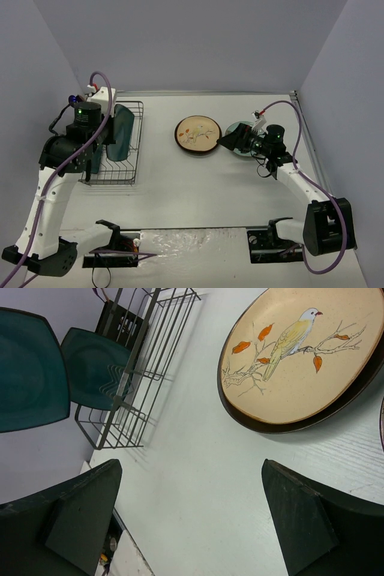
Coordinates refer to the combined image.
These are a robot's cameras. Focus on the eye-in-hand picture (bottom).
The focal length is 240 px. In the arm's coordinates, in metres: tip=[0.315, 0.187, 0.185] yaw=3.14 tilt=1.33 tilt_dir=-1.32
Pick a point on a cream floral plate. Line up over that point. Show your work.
Cream floral plate: pixel (297, 360)
Where the gripper would land: (308, 489)
Offset right in the picture ≈ 0.023 m, after correcting for the viewing angle (in raw pixels, the point is left of the landing spot)
Offset up in the picture ≈ 0.153 m
Picture right, in the arm's axes = (cos(yaw), sin(yaw)) = (cos(3.14), sin(3.14)) = (-1.000, 0.002)
Picture up, in the arm's axes = (-sin(yaw), cos(yaw)) = (-0.002, -1.000)
Move = offset right × picture right + offset up × picture up = 0.023 × (-1.000, 0.002) + 0.153 × (-0.002, -1.000) = (-0.023, -0.153) m
New position = tip + move = (0.315, 0.187) + (-0.023, -0.153) = (0.292, 0.034) m
Length of the move = √((-0.023)² + (-0.153)²) = 0.155 m
Lined up before the move (within 0.02 m)? 0.155 ≥ 0.02, so no
